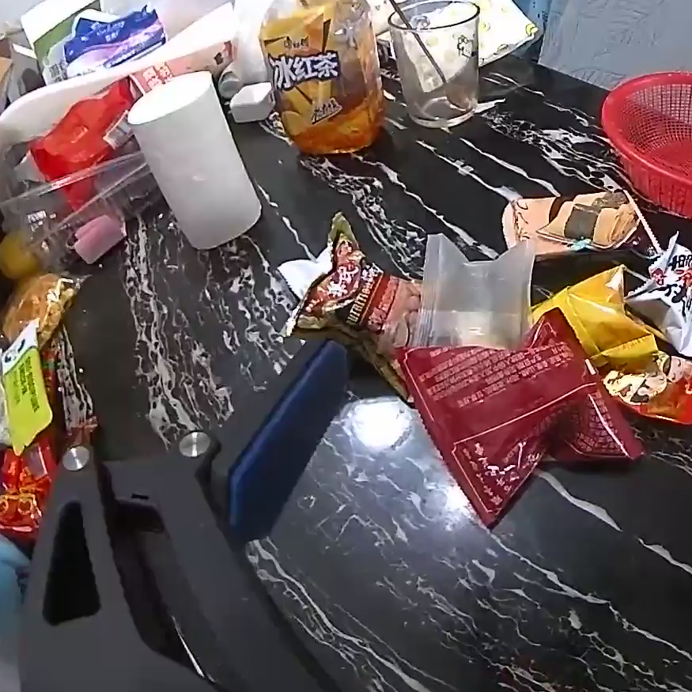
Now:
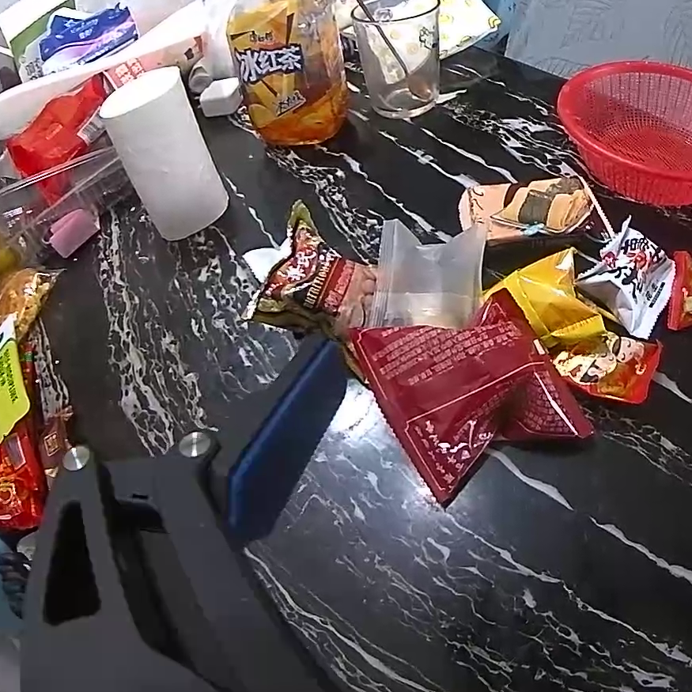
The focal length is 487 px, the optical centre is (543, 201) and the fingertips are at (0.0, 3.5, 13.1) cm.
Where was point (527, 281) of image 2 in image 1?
[578, 300]
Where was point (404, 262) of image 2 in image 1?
[451, 280]
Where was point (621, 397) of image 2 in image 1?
[671, 417]
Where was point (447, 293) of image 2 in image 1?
[495, 311]
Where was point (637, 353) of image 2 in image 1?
[686, 372]
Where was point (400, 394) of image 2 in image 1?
[448, 416]
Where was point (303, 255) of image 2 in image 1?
[345, 271]
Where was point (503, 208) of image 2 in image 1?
[548, 222]
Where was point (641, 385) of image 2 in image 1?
out of view
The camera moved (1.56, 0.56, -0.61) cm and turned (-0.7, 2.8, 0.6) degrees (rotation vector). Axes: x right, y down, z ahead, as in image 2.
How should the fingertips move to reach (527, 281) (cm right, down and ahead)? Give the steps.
Same point in image 1: (578, 300)
Lens distortion: small
With the camera's turn undone = (578, 300) rotated by (0.7, -2.8, -0.6) degrees = (555, 293)
Parallax in x = 555 − 527 = 28 px
Pixels from centre = 555 − 543 = 12 px
Depth = (focal length × move right − pixels from centre × move ahead) / parallax = (487 × 1.56 − 12 × (-0.61)) / 28 = (759.72 − (-7.32)) / 28 = 767.04 / 28 = 27.4 cm
Right of the camera = (x − centre x) × depth / focal length = (527 − 543) × 27.4 / 487 = -0.9 cm
Down from the camera = (y − centre y) × depth / focal length = (281 − 201) × 27.4 / 487 = 4.5 cm
From the fingertips = (right, down, depth) − fingertips = (-0.9, 4.5, 27.4) − (0.0, 3.5, 13.1) = (-0.9, 1.0, 14.3) cm
If I closed now, would that point be between the fingertips? no
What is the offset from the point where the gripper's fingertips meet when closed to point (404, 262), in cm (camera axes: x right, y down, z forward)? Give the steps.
Same point in image 1: (451, 280)
Lens distortion: too large to triangulate
Estimated depth ≈ 26.8 cm
Right of the camera ≈ -7.9 cm
Down from the camera ≈ 3.5 cm
From the fingertips = (right, down, depth) − fingertips = (-7.9, 3.5, 26.8) − (0.0, 3.5, 13.1) = (-7.9, 0.0, 13.7) cm
If I closed now, would that point be between the fingertips? no
